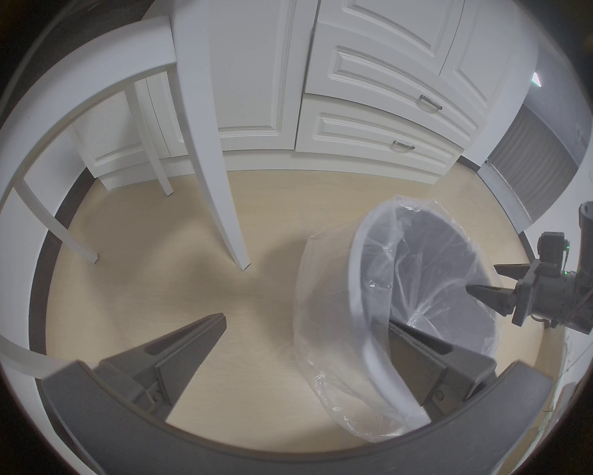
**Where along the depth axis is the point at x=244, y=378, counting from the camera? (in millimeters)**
Around 231 mm

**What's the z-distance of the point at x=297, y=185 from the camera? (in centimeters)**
Around 51.6 cm

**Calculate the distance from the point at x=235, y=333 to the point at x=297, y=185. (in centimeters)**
Around 45.3 cm

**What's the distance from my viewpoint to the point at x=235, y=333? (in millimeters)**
Around 274 mm

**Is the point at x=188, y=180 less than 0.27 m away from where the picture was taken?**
No

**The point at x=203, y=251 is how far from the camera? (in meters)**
Around 0.352 m

